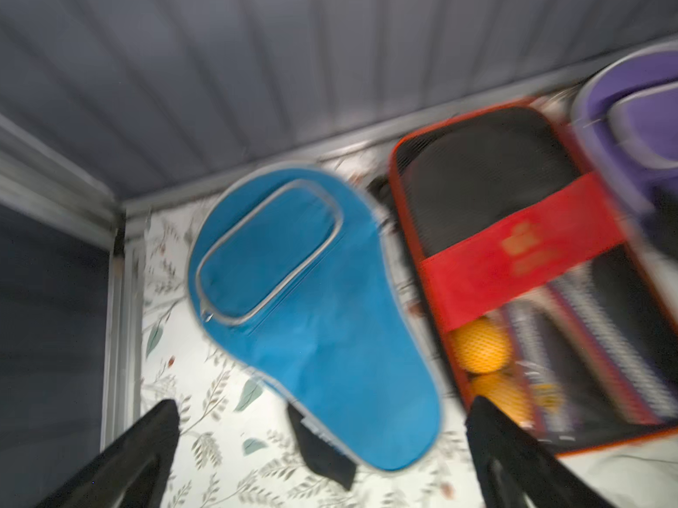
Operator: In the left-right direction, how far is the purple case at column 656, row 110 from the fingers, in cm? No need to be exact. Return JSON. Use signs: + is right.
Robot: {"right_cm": 31}
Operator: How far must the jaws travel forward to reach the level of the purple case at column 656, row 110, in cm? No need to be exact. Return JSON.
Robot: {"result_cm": 24}
